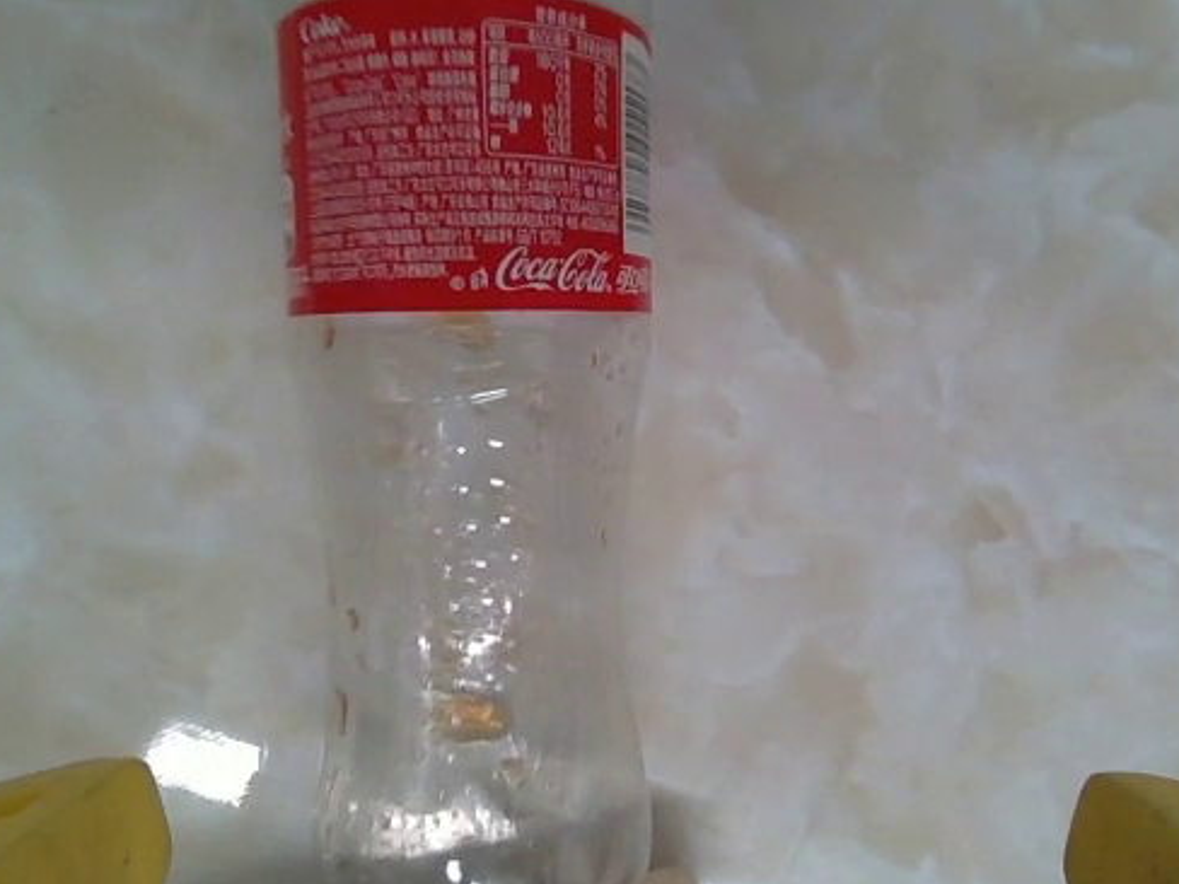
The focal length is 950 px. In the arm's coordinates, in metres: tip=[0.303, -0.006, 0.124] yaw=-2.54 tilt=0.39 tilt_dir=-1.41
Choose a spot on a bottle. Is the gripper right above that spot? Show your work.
Bottle: at (462, 39)
Where the gripper would land: (531, 585)
Error right in the image ≈ -0.014 m
Error up in the image ≈ 0.090 m
Image right, in the arm's axes = (cos(yaw), sin(yaw)) = (cos(-2.54), sin(-2.54)) = (-0.824, -0.566)
Image up, in the arm's axes = (-sin(yaw), cos(yaw)) = (0.566, -0.824)
Move = error right * image right + error up * image up = -0.014 * (-0.824, -0.566) + 0.090 * (0.566, -0.824) = (0.062, -0.066) m
Goal = tip + move = (0.303, -0.006) + (0.062, -0.066) = (0.365, -0.072) m
Length of the move = sqrt(0.062^2 + (-0.066)^2) = 0.091 m
Lined up (within 0.02 m)? 0.091 >= 0.02, so no
